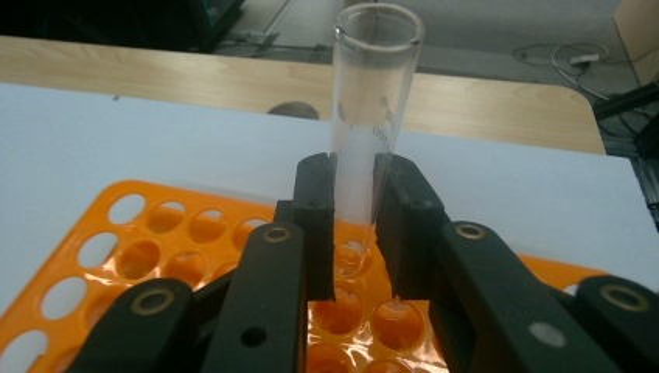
Query: Which one's nearer, the surface at (316, 247) or the surface at (125, 201)? Tell me briefly.
Result: The surface at (316, 247).
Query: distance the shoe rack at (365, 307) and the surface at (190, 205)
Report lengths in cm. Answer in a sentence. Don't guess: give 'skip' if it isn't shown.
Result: skip
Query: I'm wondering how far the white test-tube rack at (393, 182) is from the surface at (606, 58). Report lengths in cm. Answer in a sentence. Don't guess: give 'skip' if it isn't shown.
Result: skip
Query: Report the depth value at the surface at (439, 182). Report lengths in cm. Tell me briefly.
Result: Depth: 22.2 centimetres.
Query: In this picture, how far from the camera is the orange tube rack at (156, 249) (cm)? Tell me briefly. Don't guess: give 'skip' if it isn't shown.
Result: Close to 15.1 centimetres.
